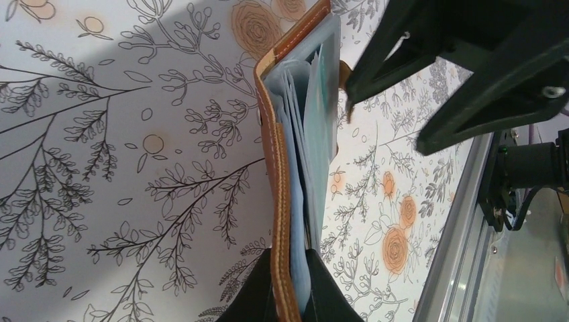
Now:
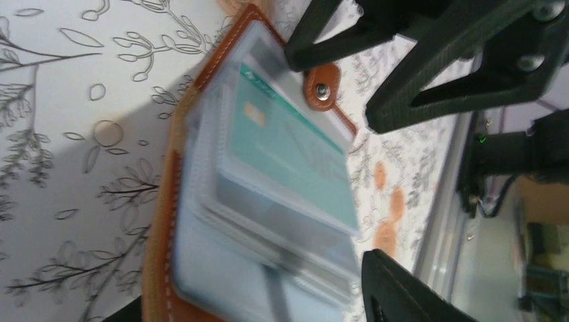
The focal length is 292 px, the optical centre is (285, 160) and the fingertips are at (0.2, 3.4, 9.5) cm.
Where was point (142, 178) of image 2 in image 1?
[177, 178]
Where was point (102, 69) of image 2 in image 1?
[151, 97]
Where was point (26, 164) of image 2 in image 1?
[100, 165]
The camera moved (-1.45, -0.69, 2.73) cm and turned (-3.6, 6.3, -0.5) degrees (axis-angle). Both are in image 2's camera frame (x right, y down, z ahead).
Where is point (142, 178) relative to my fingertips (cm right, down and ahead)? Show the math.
Match in image 1: (177, 178)
Lens distortion: small
Without the rotation = (177, 178) rotated by (3.6, -6.3, 0.5) degrees = (139, 159)
Parallax in y = 159 − 178 = -19 px
Pixels from centre = 159 − 160 = -1 px
Depth = (focal length × move down − pixels from centre × move ahead) / parallax = (292 × (-0.69) − (-1) × 2.73) / (-19) = (-201.48 − (-2.73)) / (-19) = -198.75 / (-19) = 10.5 cm
Right of the camera = (x − centre x) × depth / focal length = (142 − 285) × 10.5 / 292 = -5.1 cm
Down from the camera = (y − centre y) × depth / focal length = (178 − 160) × 10.5 / 292 = 0.6 cm
From the fingertips = (right, down, depth) − fingertips = (-5.1, 0.6, 10.5) − (0.2, 3.4, 9.5) = (-5.3, -2.8, 1.0) cm
Between the fingers? no
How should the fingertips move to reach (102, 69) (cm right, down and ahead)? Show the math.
Match in image 1: (151, 97)
Lens distortion: small
Without the rotation = (151, 97) rotated by (3.6, -6.3, 0.5) degrees = (108, 72)
Parallax in x = 108 − 102 = 6 px, too small to triangulate
Depth by eye ≈ 9.7 cm
Right of the camera ≈ -6.2 cm
Down from the camera ≈ -3.1 cm
From the fingertips = (right, down, depth) − fingertips = (-6.2, -3.1, 9.7) − (0.2, 3.4, 9.5) = (-6.4, -6.5, 0.2) cm
Between the fingers? no
